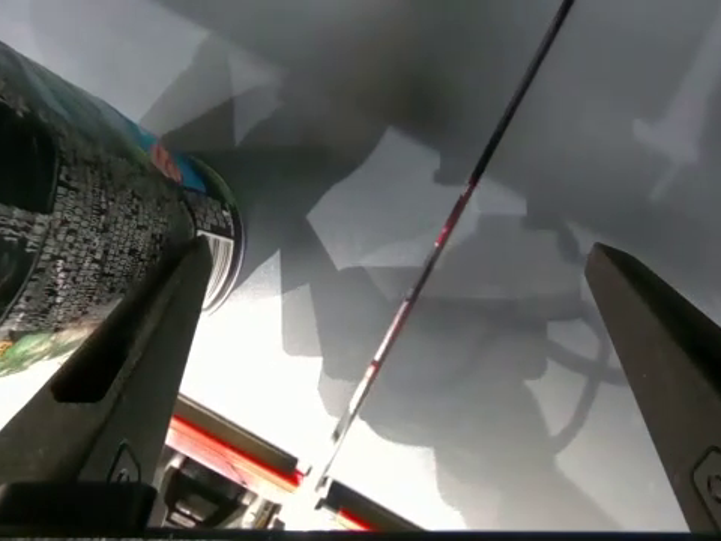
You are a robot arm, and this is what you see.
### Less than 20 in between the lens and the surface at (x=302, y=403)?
Yes.

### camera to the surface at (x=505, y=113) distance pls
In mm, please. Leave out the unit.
188

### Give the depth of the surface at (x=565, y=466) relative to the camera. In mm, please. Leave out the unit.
177

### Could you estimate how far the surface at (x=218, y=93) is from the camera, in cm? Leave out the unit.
19.2

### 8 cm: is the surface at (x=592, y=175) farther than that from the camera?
Yes.

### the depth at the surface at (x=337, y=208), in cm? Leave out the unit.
18.8

